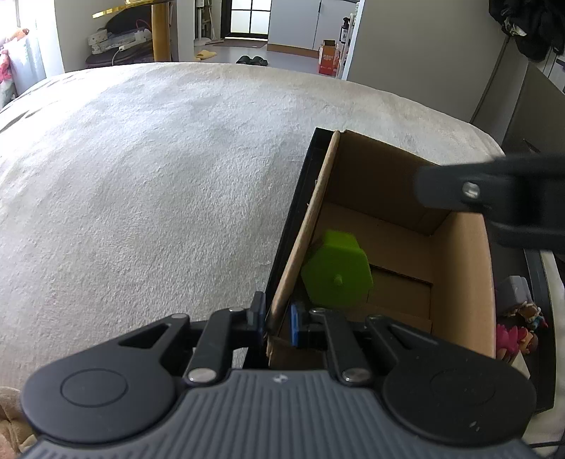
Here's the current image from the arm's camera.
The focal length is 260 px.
Euclidean distance point (355, 95) to point (195, 361) (cm) = 63.9
d(point (236, 182), point (253, 162)) (cm) = 4.4
point (339, 28) camera depth (cm) = 180.3
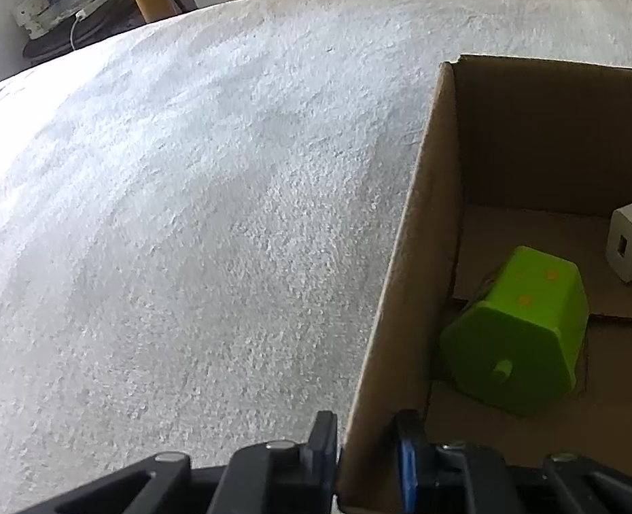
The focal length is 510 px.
Euclidean distance point (478, 160) to point (594, 385) (cm) = 11.8
d(point (163, 254), point (628, 410)) (cm) = 29.1
point (628, 410) camera depth (cm) = 17.2
